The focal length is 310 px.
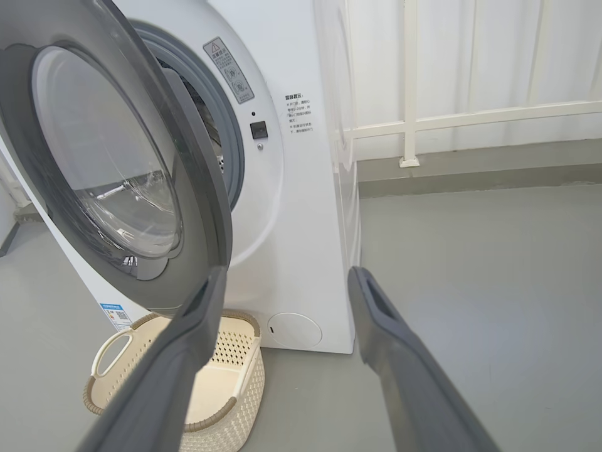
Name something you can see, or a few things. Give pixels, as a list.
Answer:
- grey ring (235, 150)

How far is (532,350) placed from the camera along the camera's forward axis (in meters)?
0.543

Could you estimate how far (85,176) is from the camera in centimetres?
47.3

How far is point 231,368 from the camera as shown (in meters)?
0.596

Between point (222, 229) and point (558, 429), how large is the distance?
536mm

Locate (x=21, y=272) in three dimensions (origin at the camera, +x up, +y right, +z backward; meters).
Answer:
(-0.188, -1.115, -1.109)

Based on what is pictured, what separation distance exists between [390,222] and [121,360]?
0.810 metres

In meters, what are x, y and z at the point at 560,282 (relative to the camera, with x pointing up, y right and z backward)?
(-0.120, 0.546, -0.666)

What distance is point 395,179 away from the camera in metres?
1.061

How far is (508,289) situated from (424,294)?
16.9cm

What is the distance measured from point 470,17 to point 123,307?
1.211m

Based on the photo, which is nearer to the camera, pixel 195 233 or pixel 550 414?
pixel 195 233

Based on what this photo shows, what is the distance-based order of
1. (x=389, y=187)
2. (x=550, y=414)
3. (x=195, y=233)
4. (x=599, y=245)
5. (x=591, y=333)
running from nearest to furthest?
(x=195, y=233)
(x=550, y=414)
(x=591, y=333)
(x=599, y=245)
(x=389, y=187)

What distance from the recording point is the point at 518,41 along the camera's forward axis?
92.6cm

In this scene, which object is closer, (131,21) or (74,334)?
(131,21)

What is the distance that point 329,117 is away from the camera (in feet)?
1.247

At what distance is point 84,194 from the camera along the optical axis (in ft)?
1.597

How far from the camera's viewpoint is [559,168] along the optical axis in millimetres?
1021
